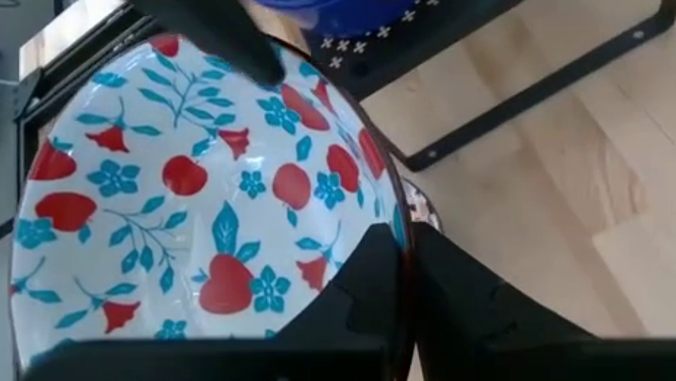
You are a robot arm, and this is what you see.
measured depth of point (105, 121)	15.4 centimeters
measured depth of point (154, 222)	16.5 centimeters
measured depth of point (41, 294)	14.8 centimeters
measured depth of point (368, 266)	8.2 centimeters
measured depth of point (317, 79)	11.6 centimeters
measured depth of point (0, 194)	231.7 centimeters
